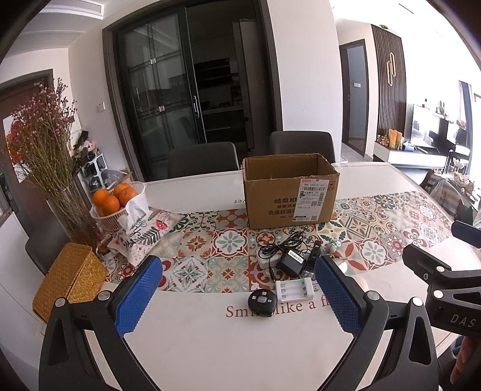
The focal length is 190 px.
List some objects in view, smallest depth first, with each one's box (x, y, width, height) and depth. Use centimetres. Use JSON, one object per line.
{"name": "round black device", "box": [248, 289, 29, 28], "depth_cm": 30.5}
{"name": "white battery charger", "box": [276, 277, 38, 26], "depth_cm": 33.6}
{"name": "black power adapter", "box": [276, 249, 29, 29], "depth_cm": 36.2}
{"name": "brown cardboard box", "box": [242, 154, 97, 75], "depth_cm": 43.2}
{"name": "orange fruit", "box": [101, 195, 19, 21], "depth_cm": 52.4}
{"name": "white plastic basket", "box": [90, 181, 56, 51], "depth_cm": 53.7}
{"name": "orange fruit", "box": [118, 186, 19, 20], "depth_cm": 56.6}
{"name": "orange fruit", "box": [93, 189, 16, 18], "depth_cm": 59.2}
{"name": "orange fruit", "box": [112, 183, 18, 15], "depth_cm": 59.5}
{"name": "black chair", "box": [167, 142, 73, 37], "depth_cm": 88.8}
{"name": "black chair", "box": [269, 131, 66, 32], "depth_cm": 95.4}

